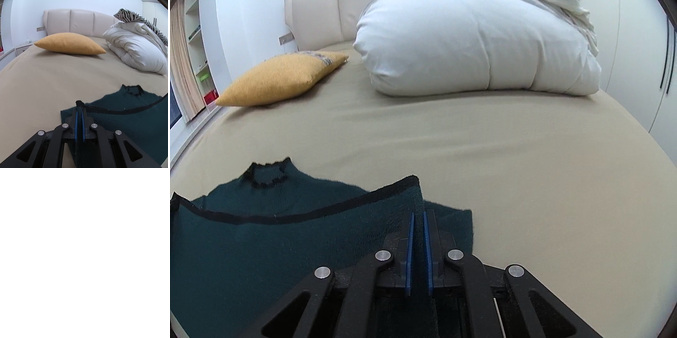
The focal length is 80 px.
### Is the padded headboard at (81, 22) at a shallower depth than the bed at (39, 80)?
No.

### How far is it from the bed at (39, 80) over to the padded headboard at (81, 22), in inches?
Roughly 54.4 inches.

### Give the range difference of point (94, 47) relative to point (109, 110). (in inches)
Roughly 9.2 inches.

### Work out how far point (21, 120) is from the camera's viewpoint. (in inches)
Roughly 4.8 inches.

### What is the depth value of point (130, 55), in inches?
Roughly 16.4 inches.

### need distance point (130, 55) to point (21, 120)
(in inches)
Roughly 23.1 inches.

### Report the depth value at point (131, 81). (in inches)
Roughly 12.1 inches.

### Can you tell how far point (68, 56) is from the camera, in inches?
Roughly 16.1 inches.

